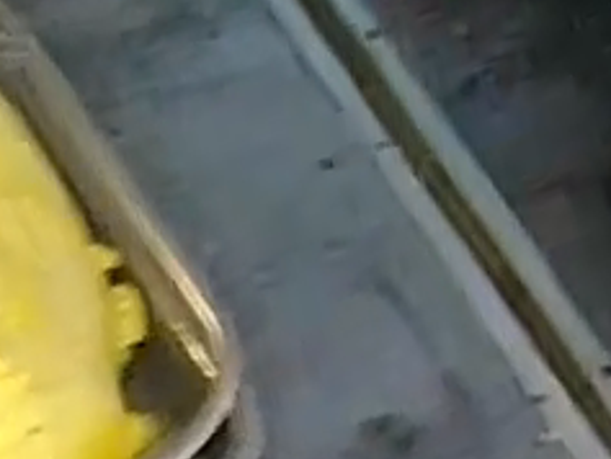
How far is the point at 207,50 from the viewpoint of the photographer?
0.751 metres

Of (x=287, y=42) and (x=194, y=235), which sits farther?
(x=287, y=42)

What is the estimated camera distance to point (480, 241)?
68.2 centimetres

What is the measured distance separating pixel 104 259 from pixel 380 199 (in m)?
0.133

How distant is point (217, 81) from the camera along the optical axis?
73.8 cm

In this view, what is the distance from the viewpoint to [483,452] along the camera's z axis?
603 millimetres

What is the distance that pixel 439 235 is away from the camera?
664mm

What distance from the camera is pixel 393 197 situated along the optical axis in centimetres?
67.7

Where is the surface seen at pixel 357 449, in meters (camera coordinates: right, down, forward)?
(0.021, 0.091, 0.606)

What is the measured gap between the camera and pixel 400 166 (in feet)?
2.266

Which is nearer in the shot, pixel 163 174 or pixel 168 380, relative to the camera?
pixel 168 380

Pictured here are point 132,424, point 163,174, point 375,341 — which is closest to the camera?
point 132,424

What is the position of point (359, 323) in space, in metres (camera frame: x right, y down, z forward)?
(0.023, 0.041, 0.637)

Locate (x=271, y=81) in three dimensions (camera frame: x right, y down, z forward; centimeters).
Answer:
(-1.6, -7.3, 73.3)

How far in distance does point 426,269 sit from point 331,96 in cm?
11.5

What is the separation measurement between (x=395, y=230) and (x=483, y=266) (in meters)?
0.045

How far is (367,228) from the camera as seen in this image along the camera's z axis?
663mm

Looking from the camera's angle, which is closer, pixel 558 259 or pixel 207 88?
pixel 558 259

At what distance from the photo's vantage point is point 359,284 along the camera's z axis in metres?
0.647

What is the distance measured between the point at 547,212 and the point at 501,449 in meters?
0.129

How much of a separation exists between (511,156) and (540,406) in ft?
0.451

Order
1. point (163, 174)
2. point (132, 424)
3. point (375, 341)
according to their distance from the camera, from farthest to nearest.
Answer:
point (163, 174) > point (375, 341) > point (132, 424)

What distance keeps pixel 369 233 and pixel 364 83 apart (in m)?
0.098
